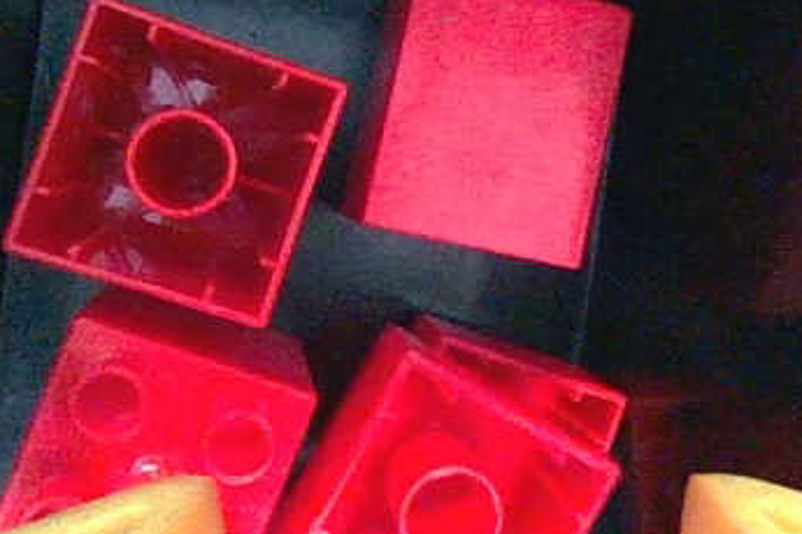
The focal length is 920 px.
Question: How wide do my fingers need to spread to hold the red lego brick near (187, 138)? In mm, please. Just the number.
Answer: 31

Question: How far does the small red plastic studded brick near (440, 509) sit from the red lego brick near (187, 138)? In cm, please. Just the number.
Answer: 5.7

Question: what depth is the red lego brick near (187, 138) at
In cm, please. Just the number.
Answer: 11.4

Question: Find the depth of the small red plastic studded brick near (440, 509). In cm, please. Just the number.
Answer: 11.6

